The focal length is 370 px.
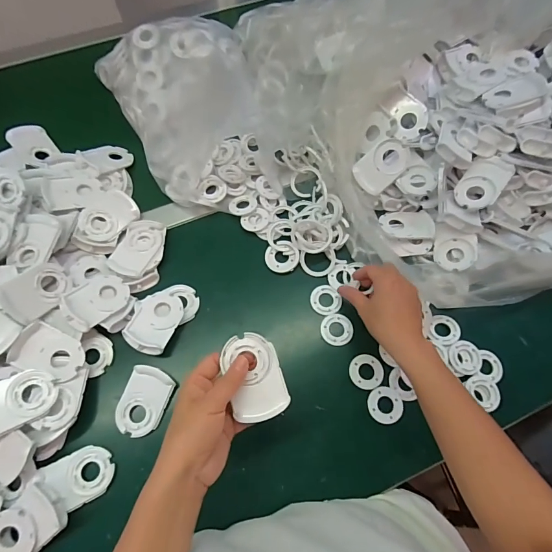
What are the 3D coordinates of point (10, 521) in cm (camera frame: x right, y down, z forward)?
(-28.6, 26.4, 39.8)

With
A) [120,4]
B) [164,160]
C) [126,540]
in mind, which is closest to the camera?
[126,540]

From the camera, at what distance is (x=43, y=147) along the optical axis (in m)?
0.61

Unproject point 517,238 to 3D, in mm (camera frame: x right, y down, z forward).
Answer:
(366, -56, 560)

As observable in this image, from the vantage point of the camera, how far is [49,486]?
1.374ft

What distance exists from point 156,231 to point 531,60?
0.68 meters

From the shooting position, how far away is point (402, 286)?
448mm

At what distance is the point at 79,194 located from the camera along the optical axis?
552 mm

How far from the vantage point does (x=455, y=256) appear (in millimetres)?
547

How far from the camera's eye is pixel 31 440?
0.41 metres

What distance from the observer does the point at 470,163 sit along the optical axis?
545mm

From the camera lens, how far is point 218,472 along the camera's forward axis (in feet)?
1.09

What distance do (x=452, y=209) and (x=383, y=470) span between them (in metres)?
0.37

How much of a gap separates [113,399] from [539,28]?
3.041 ft

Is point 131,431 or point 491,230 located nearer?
point 131,431

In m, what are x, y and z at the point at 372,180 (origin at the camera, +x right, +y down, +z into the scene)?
(0.144, -0.142, 0.549)

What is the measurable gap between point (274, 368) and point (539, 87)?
56.7cm

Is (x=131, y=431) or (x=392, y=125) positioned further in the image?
(x=392, y=125)

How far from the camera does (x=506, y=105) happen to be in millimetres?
550

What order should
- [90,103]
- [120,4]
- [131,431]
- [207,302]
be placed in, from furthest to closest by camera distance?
[120,4]
[90,103]
[207,302]
[131,431]

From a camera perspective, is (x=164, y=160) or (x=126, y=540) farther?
(x=164, y=160)

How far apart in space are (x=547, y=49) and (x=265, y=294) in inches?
24.53

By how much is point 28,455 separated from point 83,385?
87 mm
